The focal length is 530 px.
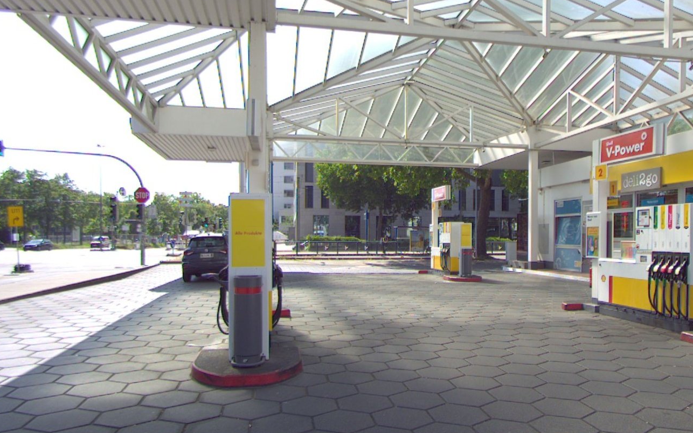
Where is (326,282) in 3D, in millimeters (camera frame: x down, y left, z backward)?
(1802, 548, -15036)

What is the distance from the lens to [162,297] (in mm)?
11526

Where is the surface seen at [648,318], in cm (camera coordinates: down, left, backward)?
(162, -502, -840)

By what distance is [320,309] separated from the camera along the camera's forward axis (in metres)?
9.80

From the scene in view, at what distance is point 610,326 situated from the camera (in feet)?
26.2

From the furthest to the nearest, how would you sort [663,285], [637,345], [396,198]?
[396,198] > [663,285] > [637,345]

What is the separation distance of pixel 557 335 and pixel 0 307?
978 centimetres

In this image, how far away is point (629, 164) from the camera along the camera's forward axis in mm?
16353

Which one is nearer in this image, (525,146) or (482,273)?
(482,273)

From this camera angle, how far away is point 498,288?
1331cm

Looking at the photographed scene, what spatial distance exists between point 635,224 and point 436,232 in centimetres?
1104

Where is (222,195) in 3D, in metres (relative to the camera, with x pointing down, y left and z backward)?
(-0.21, 1.32, -5.84)

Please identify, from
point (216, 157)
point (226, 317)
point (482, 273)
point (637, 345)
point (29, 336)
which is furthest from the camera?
point (216, 157)

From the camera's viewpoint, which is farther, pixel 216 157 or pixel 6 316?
pixel 216 157

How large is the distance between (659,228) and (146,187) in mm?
28112

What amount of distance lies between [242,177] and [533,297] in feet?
22.3

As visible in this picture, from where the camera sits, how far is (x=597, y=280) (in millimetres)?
9784

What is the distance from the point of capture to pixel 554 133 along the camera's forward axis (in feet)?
64.9

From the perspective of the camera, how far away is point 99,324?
8498 mm

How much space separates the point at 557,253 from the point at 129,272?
1707 centimetres

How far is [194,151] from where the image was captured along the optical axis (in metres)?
24.9

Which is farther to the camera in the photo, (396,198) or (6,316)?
(396,198)

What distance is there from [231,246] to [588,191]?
7.66 metres
